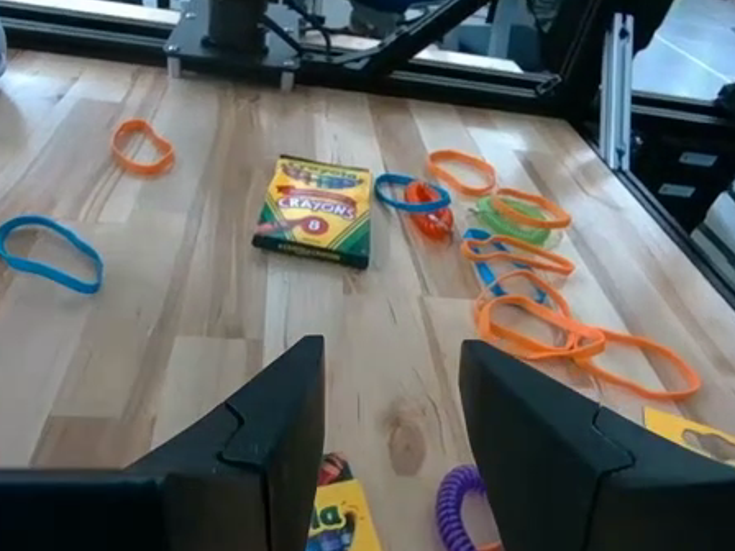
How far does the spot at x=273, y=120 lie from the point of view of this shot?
roughly 48.4 centimeters
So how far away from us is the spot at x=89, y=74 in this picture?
roughly 49.1 centimeters
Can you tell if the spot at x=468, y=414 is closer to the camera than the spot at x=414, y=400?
yes
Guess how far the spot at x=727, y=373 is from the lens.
roughly 32.5 centimeters
